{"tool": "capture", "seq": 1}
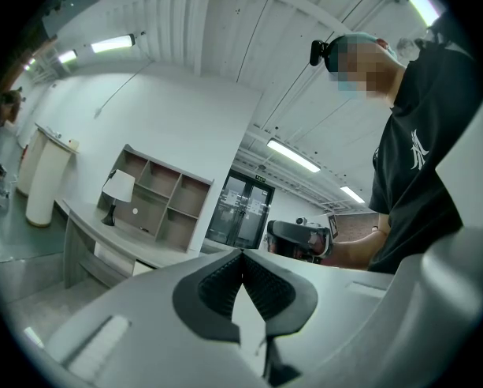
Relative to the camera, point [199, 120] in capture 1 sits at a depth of 113 cm.
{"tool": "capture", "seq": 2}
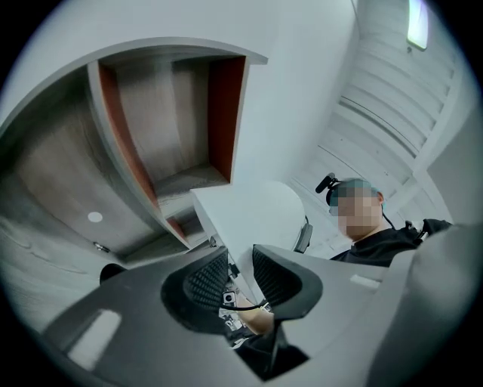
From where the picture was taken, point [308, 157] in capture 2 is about 132 cm away.
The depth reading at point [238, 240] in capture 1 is 367 cm.
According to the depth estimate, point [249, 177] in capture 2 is 70 cm from the camera.
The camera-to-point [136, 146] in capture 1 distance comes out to 90 cm.
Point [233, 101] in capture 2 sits 19 cm from the camera.
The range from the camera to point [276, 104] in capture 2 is 42 cm.
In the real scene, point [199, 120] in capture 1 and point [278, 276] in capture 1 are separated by 144 cm, point to point.
